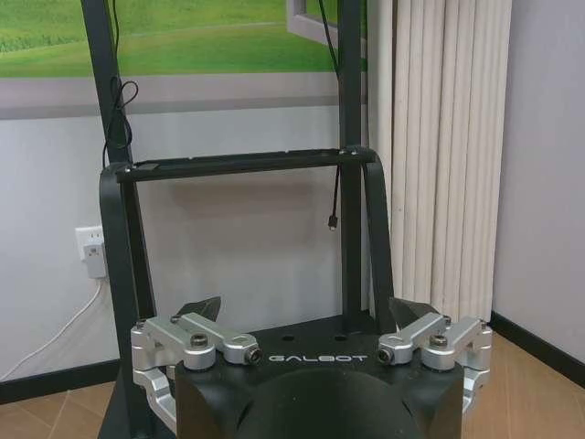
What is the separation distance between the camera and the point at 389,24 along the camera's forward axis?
32.57 inches

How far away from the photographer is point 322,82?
37.08 inches

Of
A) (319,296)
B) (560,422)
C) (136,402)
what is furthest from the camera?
(319,296)

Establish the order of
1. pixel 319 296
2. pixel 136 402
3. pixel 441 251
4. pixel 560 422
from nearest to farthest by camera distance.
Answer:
1. pixel 136 402
2. pixel 560 422
3. pixel 441 251
4. pixel 319 296

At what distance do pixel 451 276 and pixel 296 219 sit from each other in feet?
1.554

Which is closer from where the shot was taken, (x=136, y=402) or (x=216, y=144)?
(x=136, y=402)

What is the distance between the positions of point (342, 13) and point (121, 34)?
0.497 metres

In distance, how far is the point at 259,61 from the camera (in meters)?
0.885

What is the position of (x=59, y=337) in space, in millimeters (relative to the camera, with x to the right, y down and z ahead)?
(-590, 293, 918)

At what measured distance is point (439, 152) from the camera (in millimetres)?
923

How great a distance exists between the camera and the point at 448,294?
1035mm

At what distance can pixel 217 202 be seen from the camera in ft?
3.102

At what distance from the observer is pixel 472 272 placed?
3.411ft

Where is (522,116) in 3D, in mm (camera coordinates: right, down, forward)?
(618, -283, 932)

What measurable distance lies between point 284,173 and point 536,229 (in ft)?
2.250

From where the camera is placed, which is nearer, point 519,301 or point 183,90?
point 183,90

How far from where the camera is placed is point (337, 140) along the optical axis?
3.263 ft

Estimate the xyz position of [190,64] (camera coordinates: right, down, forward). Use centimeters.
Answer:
(-23.2, -37.9, 84.5)

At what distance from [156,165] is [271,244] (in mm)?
428

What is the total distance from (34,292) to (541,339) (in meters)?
1.330

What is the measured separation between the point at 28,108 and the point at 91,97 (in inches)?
5.17

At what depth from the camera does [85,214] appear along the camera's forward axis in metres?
0.863

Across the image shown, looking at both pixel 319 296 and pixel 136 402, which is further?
pixel 319 296
